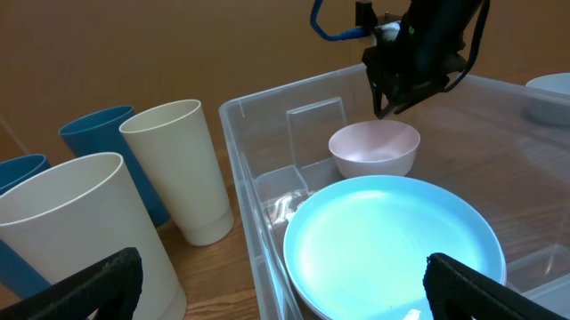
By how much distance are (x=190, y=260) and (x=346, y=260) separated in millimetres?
188

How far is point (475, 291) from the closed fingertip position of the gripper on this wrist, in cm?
5.4

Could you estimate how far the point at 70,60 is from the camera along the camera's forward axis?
1.637ft

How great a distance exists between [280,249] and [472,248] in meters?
0.19

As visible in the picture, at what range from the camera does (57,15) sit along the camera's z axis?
0.47m

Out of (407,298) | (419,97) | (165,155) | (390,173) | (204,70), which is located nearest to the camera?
(407,298)

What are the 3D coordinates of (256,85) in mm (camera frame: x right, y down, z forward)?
(-58, -149, 570)

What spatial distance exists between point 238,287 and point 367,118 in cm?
31.5

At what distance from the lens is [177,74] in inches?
21.14

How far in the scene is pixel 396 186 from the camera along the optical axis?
1.104 feet

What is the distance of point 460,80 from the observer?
327 millimetres

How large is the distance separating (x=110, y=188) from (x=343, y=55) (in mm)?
493

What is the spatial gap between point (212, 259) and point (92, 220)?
0.573 ft

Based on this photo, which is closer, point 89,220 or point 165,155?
point 89,220

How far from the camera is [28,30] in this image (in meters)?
0.47

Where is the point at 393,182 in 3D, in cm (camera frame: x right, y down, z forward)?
(12.5, 2.5, 33.9)

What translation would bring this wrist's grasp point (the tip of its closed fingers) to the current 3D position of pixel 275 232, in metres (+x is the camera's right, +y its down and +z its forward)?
(-0.012, 0.054, 0.260)

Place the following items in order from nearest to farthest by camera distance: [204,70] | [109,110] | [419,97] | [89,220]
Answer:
[89,220] → [419,97] → [109,110] → [204,70]

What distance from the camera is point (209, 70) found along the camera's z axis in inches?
21.37

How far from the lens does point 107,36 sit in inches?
19.31

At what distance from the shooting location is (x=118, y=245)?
206 mm

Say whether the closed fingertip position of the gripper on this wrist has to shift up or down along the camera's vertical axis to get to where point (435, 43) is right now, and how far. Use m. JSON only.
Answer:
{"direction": "up", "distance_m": 0.146}

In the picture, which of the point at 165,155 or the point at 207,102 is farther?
the point at 207,102

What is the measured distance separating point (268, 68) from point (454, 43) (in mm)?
351

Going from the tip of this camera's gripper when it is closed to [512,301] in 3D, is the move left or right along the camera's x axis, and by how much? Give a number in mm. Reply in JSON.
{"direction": "right", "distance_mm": 51}

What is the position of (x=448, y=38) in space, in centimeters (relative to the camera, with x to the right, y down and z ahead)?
(15.1, -11.4, 26.7)

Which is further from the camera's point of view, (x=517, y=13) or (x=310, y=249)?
(x=517, y=13)
